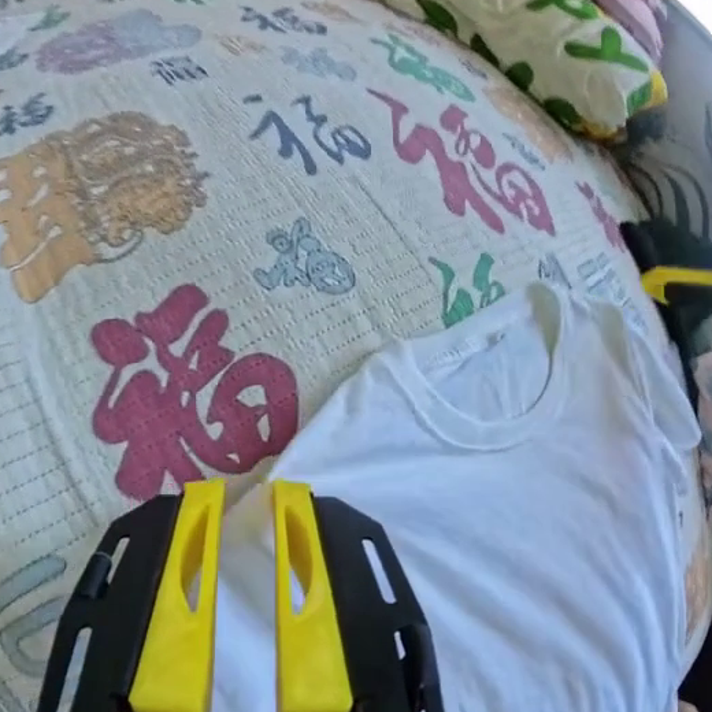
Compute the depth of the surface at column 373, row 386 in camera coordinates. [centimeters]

~25.7 centimeters.

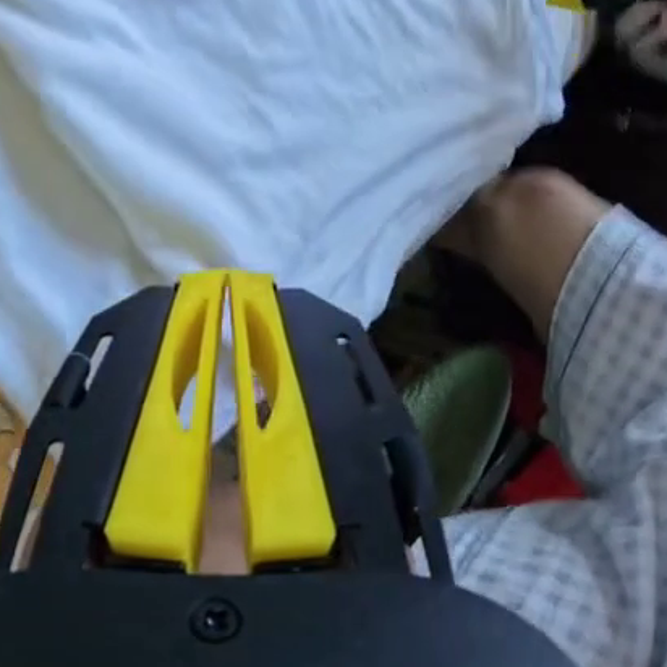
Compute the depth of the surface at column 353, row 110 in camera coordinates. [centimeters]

~23.2 centimeters.

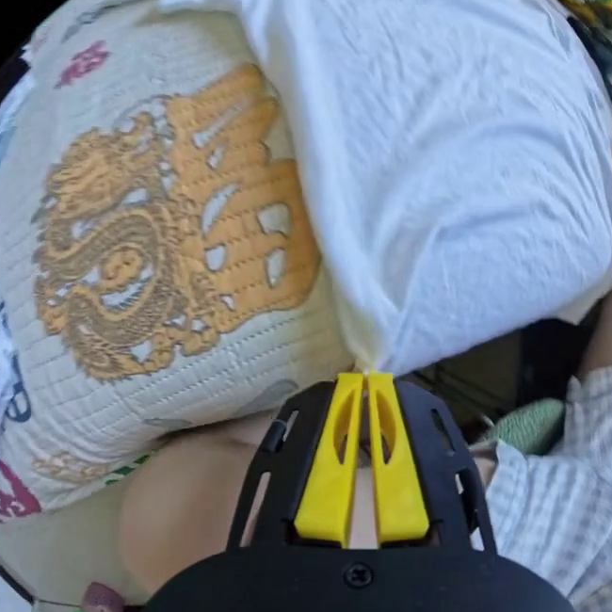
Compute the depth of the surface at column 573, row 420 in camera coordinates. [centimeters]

~19.9 centimeters.

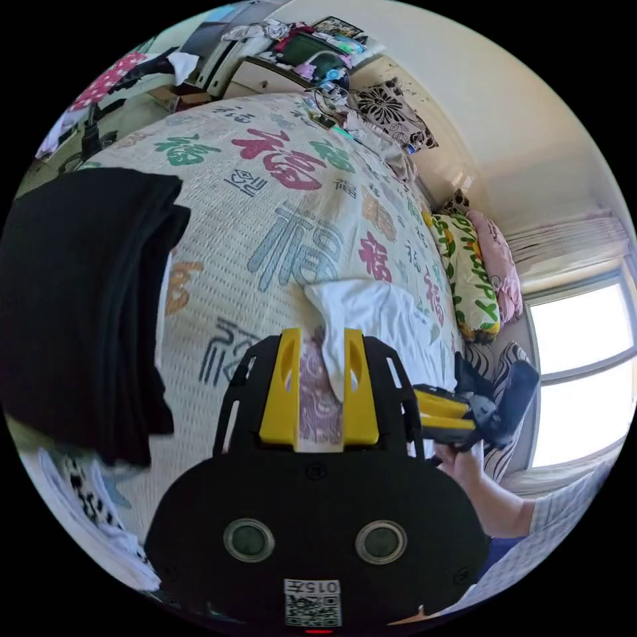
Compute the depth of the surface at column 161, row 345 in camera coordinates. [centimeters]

~12.9 centimeters.

